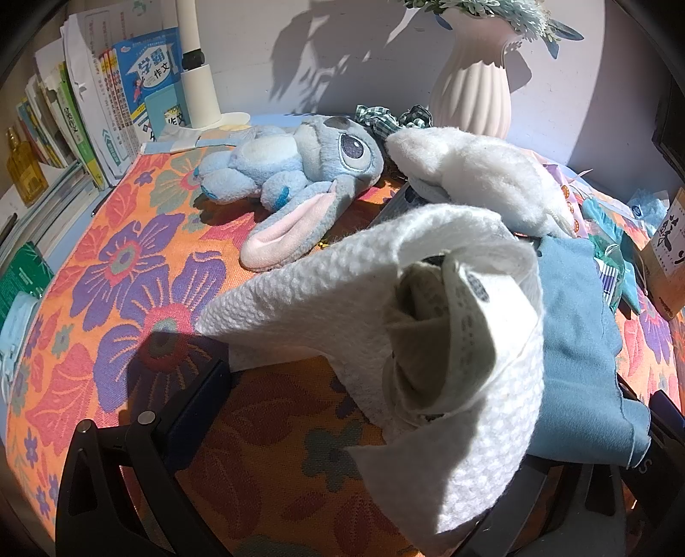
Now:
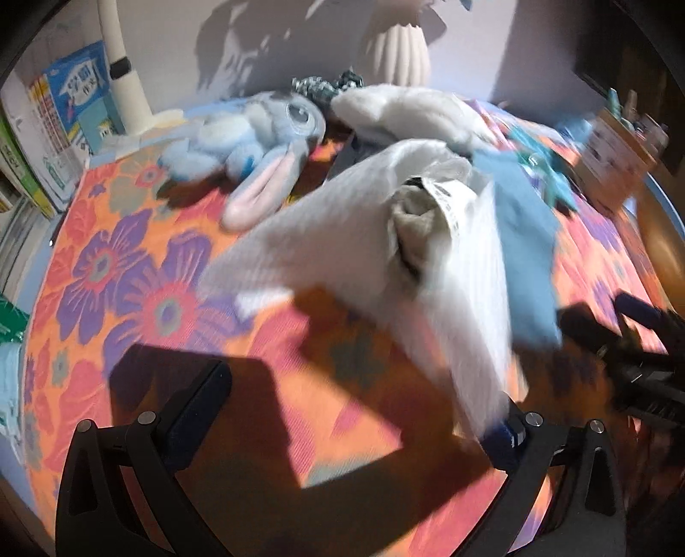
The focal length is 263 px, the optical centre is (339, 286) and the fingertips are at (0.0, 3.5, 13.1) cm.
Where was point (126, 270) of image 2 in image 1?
[143, 272]
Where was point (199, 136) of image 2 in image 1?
[241, 151]
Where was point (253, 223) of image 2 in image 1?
[271, 264]
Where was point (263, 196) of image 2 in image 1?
[289, 236]
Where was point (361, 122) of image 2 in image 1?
[412, 172]
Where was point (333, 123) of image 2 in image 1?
[390, 164]
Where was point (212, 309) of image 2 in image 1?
[201, 350]
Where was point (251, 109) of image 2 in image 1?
[302, 132]
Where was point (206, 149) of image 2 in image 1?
[243, 167]
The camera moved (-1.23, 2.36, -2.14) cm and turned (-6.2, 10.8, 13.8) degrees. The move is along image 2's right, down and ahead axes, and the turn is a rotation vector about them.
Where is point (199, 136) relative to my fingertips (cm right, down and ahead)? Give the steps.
In image 1: (241, 151)
Lens distortion: too large to triangulate
Depth ≈ 14.3 cm
Right of the camera ≈ -9.8 cm
Down from the camera ≈ -10.4 cm
Offset = (right, down, depth) - fingertips = (-9.8, -10.4, 14.3) - (0.0, 3.5, 13.1) = (-9.8, -13.9, 1.2) cm
Would the fingertips close on that exact spot? no
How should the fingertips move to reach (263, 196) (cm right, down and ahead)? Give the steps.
In image 1: (289, 236)
Lens distortion: too large to triangulate
Depth ≈ 14.2 cm
Right of the camera ≈ -4.4 cm
Down from the camera ≈ -5.2 cm
Offset = (right, down, depth) - fingertips = (-4.4, -5.2, 14.2) - (0.0, 3.5, 13.1) = (-4.4, -8.7, 1.1) cm
Would the fingertips close on that exact spot? no
